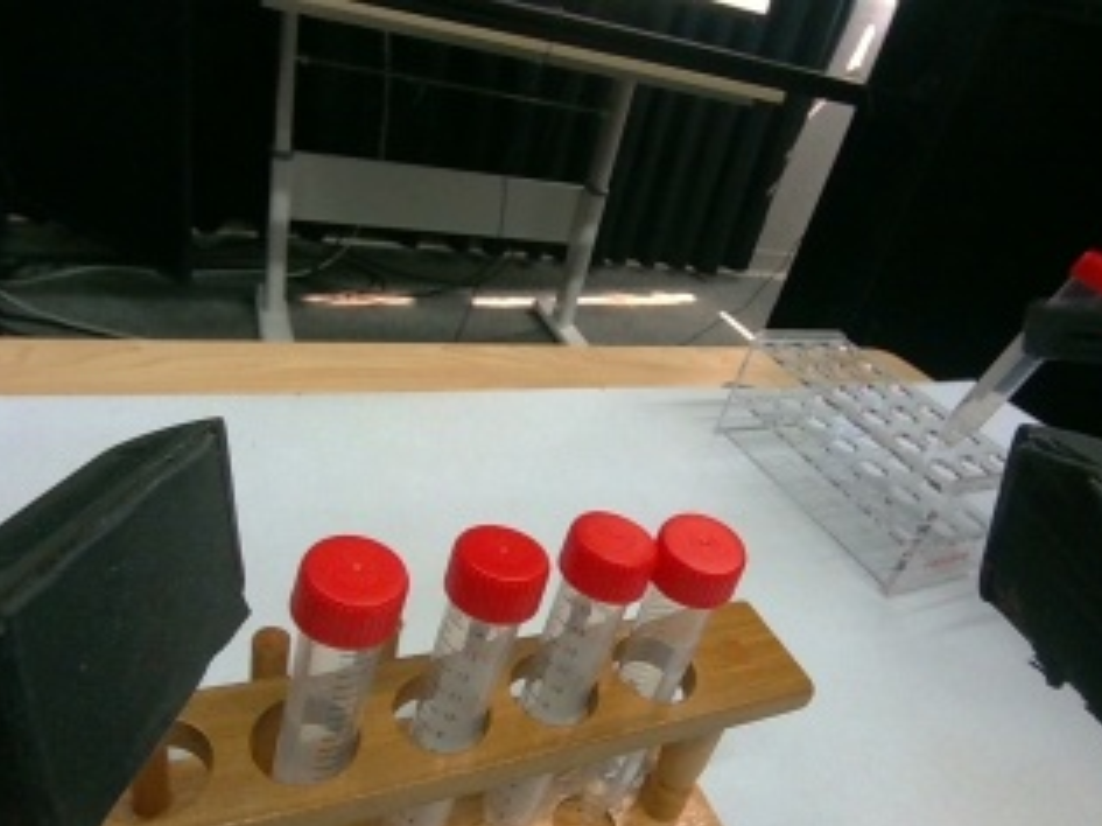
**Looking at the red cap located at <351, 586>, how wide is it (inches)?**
~0.8in.

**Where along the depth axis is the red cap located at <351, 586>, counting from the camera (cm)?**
~14.1cm.

